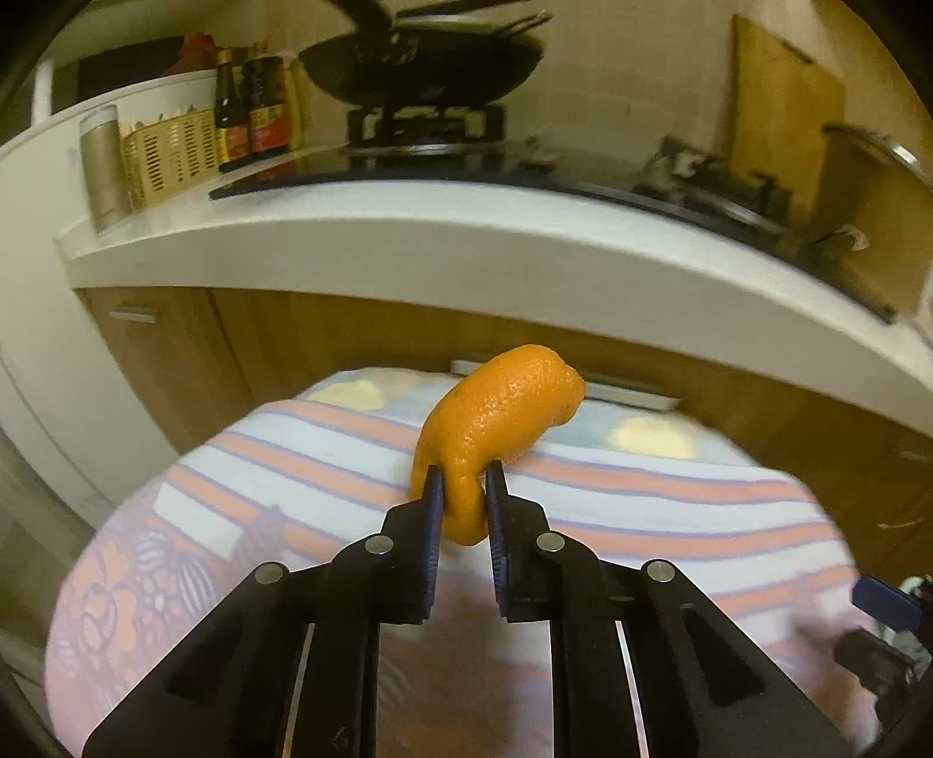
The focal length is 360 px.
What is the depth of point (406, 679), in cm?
10.8
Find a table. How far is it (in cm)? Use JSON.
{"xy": [642, 496], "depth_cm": 16.9}
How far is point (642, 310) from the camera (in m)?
0.167
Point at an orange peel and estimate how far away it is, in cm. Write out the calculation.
Pixel: (496, 409)
Endpoints: (439, 400), (518, 458)
Apparent size = √((518 − 439)² + (458 − 400)²) = 98 px
Physical size ≈ 3.5 cm
Distance from the camera = focal length × physical size ÷ apparent size = 360 × 3.5 ÷ 98 = 12.9 cm
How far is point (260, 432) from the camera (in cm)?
18.5
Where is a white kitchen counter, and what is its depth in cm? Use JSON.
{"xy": [467, 245], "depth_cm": 16.6}
